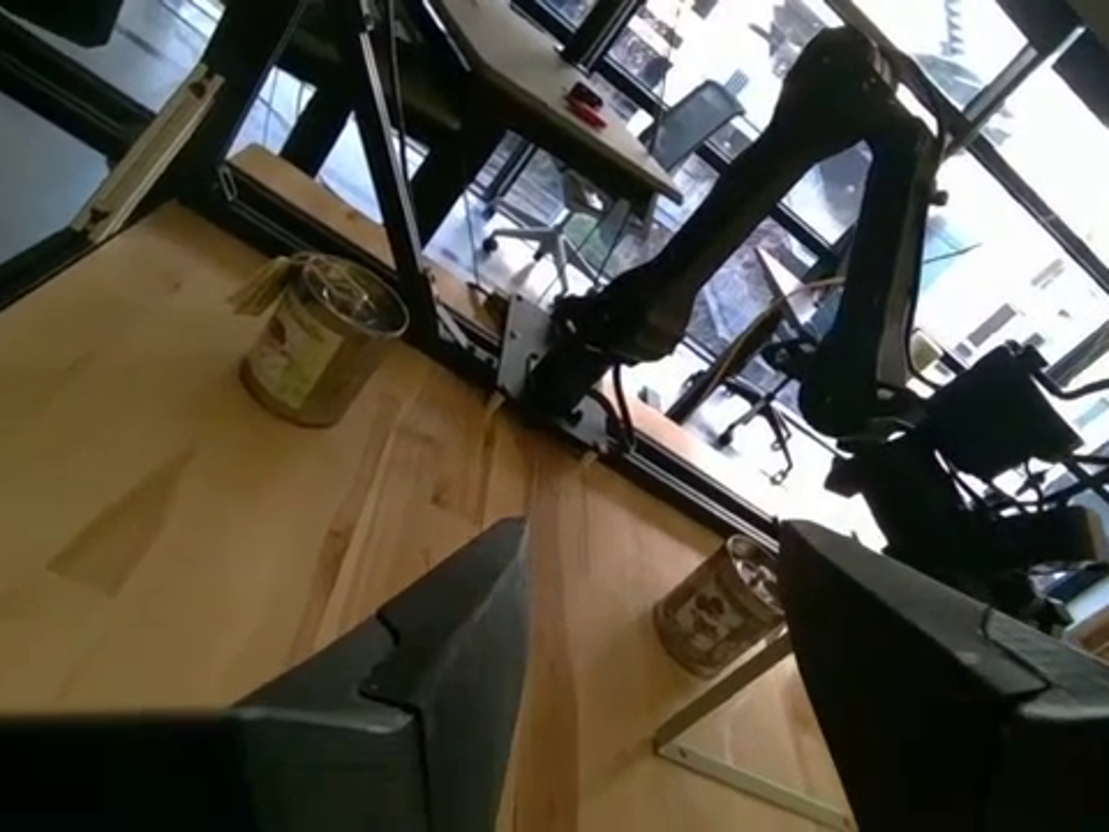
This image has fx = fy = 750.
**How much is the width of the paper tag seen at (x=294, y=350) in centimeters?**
Approx. 4.5 centimeters

